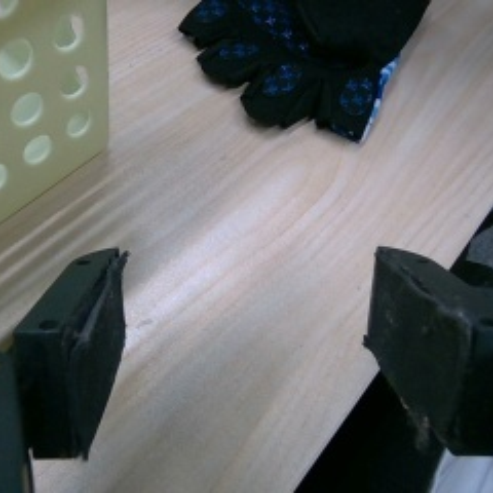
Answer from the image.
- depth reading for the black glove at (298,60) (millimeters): 181
